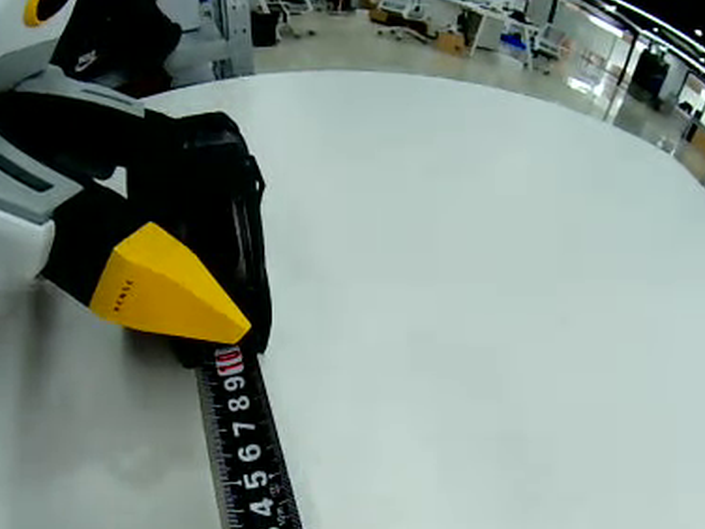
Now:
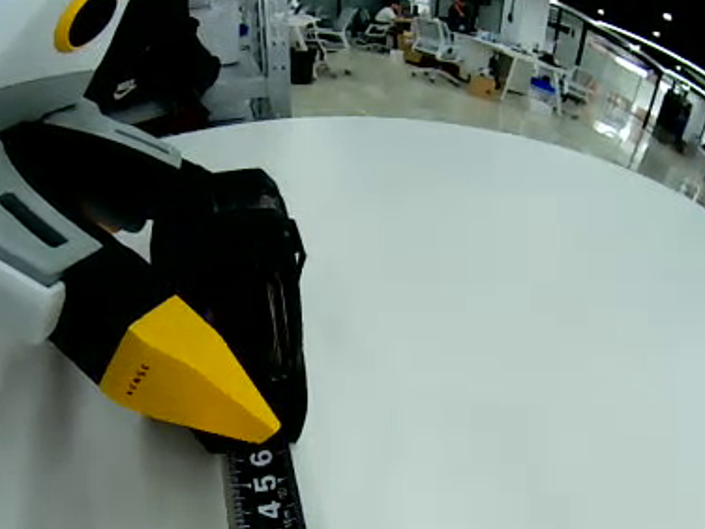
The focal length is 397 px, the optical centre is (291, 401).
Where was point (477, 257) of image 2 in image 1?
[439, 195]
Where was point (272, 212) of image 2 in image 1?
[234, 146]
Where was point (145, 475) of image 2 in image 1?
[127, 408]
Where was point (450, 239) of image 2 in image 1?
[413, 179]
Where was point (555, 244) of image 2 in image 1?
[519, 184]
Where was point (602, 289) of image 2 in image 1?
[567, 224]
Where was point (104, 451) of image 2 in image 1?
[86, 390]
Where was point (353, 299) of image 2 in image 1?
[319, 235]
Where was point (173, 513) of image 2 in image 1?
[156, 440]
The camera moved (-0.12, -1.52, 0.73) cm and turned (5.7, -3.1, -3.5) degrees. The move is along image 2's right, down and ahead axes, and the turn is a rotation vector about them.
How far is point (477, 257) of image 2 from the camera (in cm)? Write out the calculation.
In image 1: (439, 195)
Lens distortion: too large to triangulate
Depth ≈ 22.4 cm
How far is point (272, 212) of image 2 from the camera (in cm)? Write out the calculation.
In image 1: (234, 146)
Lens distortion: too large to triangulate
Depth ≈ 12.4 cm
